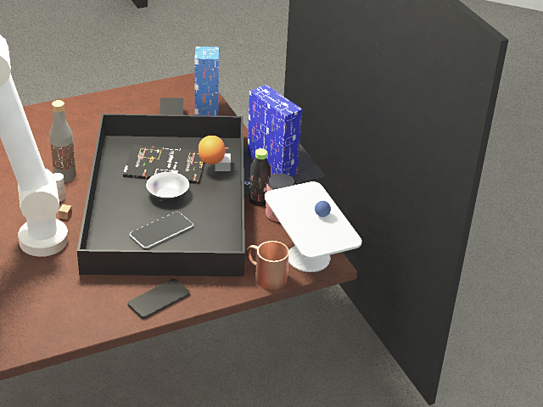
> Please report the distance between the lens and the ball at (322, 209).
2.54 metres
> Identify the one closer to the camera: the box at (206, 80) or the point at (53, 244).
the point at (53, 244)
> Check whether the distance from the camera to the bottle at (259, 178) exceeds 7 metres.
no
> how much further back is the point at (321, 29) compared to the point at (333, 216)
0.61 metres
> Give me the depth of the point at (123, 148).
2.98 metres
